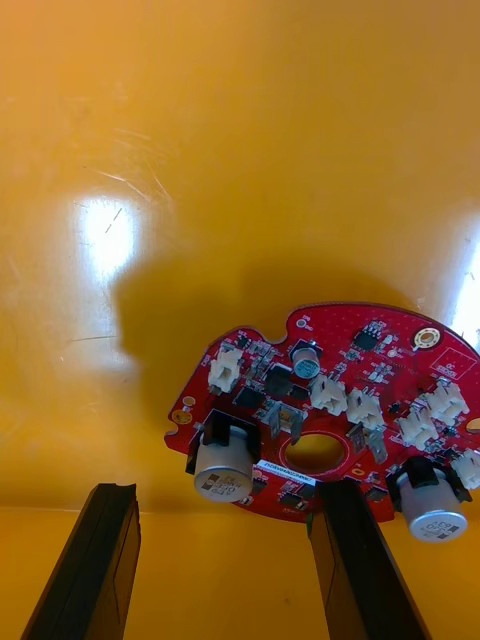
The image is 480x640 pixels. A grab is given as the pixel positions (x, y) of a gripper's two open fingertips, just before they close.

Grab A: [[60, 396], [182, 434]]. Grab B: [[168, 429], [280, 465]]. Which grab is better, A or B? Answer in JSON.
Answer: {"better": "B", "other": "misses"}

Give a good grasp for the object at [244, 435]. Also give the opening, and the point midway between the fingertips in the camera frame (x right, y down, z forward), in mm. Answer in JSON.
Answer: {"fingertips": [[159, 431], [282, 473]], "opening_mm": 40, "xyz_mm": [-2, 42, 116]}

